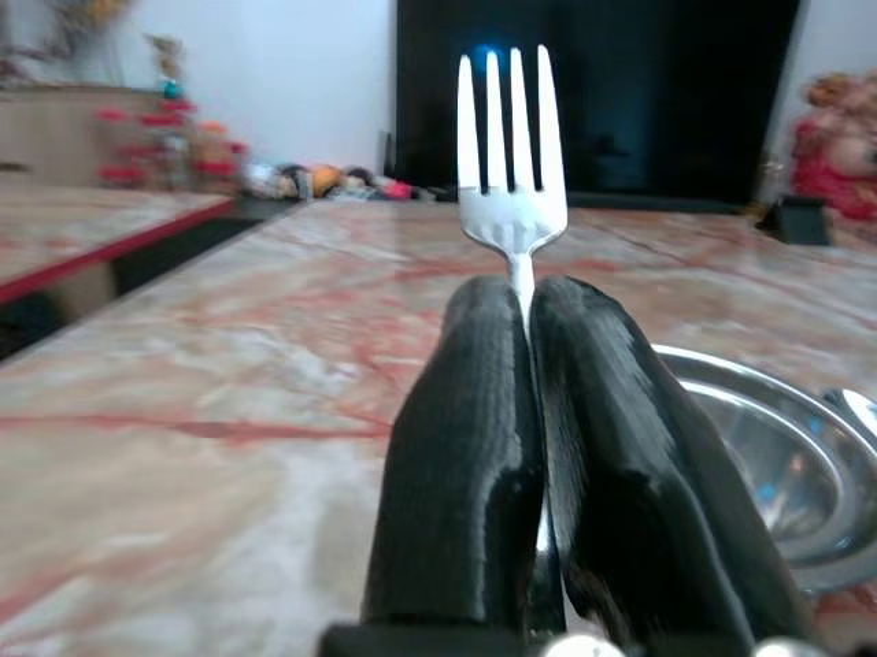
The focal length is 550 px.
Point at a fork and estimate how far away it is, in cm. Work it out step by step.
Position in the image: (515, 222)
Edge pixels: (459, 199), (565, 190)
Size in the image = sqrt((565 - 459)^2 + (199 - 190)^2) = 106 px
Physical size: about 2.4 cm
Distance = focal length * physical size / size in the image = 550 * 2.4 / 106 = 12.5 cm
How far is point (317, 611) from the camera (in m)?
0.207
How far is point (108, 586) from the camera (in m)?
0.218
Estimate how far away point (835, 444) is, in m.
0.210
